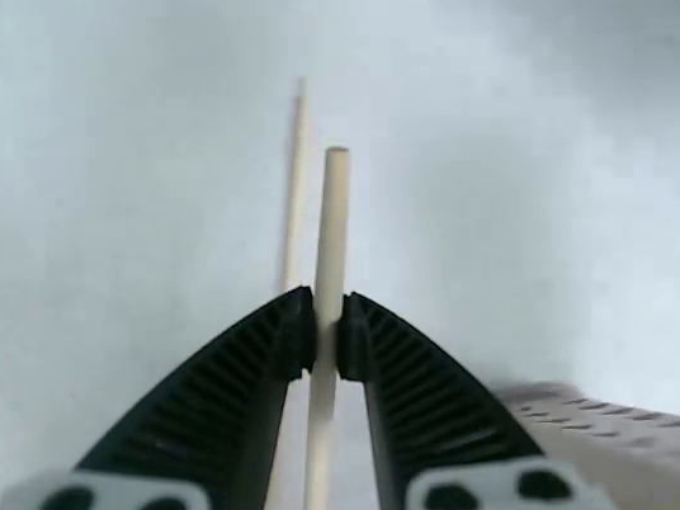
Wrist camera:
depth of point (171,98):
10.6 inches.
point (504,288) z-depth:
10.8 inches.
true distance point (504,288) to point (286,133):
5.1 inches.
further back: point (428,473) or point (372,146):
Point (372,146).
